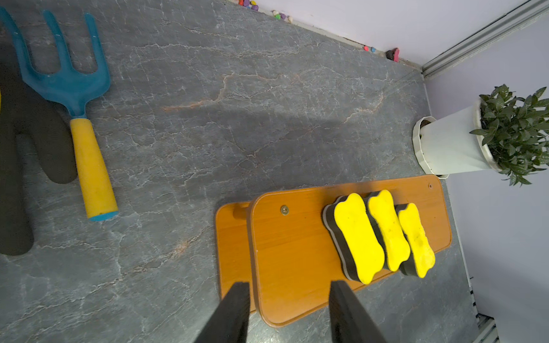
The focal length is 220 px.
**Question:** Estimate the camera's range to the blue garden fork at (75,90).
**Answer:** About 0.245 metres

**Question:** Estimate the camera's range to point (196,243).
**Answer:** About 0.279 metres

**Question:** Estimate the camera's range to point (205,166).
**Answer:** About 0.301 metres

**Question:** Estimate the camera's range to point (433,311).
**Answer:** About 0.462 metres

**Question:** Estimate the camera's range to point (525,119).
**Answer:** About 0.368 metres

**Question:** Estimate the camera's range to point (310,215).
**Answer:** About 0.192 metres

